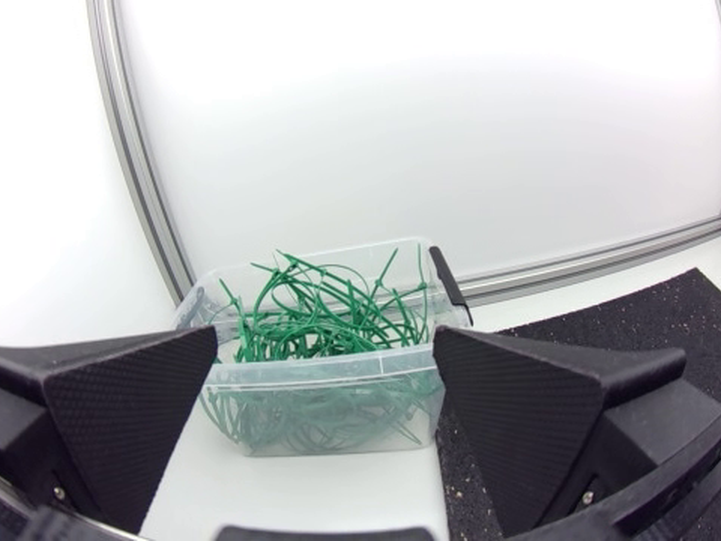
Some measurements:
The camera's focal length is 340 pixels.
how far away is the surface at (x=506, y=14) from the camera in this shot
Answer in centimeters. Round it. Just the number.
35
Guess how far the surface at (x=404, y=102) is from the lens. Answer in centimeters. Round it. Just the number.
42
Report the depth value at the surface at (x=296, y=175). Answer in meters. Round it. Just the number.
0.47
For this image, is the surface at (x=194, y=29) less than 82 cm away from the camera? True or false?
True.
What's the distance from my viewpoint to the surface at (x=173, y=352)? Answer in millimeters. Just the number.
74
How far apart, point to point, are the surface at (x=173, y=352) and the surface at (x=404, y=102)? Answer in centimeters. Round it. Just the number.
44
